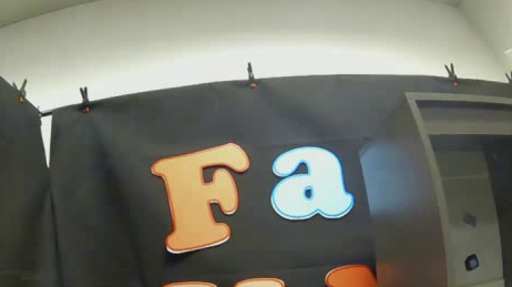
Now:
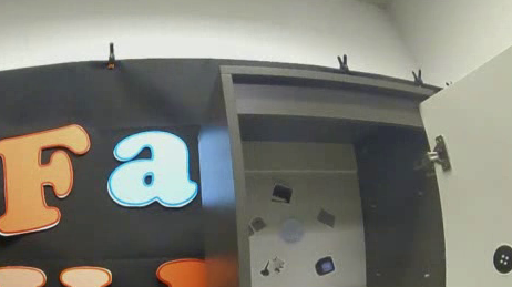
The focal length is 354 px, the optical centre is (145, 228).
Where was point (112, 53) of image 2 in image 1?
[250, 72]
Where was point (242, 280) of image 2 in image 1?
[448, 279]
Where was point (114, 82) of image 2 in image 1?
[259, 101]
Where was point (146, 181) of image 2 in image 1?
[307, 194]
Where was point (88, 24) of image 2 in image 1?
[208, 42]
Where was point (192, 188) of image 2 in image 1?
[348, 200]
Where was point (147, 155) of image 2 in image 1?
[304, 170]
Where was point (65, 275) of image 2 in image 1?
out of view
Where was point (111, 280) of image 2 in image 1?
out of view
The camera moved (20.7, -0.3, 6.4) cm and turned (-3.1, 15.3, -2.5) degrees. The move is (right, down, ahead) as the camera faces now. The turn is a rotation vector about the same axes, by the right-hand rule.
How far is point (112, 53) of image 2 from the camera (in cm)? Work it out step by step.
Same point in image 1: (250, 72)
Lens distortion: too large to triangulate
Depth ~ 103.4 cm
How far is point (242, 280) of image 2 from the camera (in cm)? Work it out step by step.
Same point in image 1: (448, 279)
Lens distortion: too large to triangulate
Depth ~ 42.6 cm
